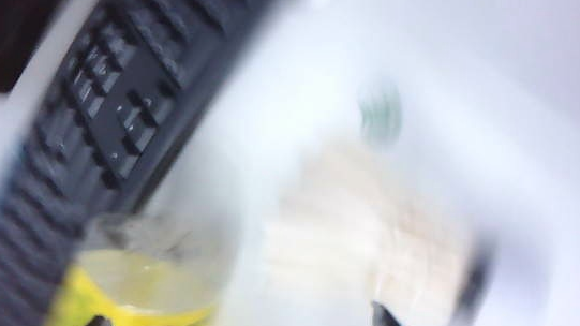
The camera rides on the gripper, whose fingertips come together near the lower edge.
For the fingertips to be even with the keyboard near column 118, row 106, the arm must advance 0.182 metres.
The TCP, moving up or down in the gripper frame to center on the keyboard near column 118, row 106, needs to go 0.043 metres down.
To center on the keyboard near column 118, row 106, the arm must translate left.
